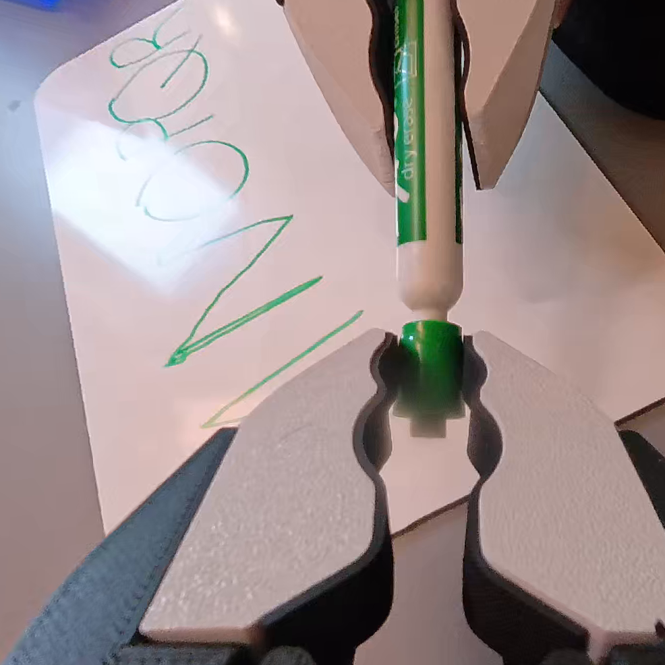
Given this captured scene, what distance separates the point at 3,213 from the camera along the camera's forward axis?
326 millimetres

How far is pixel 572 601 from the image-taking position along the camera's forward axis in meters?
0.06

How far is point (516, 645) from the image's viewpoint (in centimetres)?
6.5

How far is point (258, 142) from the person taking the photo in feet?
0.91

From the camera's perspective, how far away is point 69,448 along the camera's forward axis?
0.24 m

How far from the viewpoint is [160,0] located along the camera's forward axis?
0.36 meters

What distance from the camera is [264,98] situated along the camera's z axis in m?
0.29

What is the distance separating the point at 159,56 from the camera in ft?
1.09

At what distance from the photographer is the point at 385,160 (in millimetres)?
151
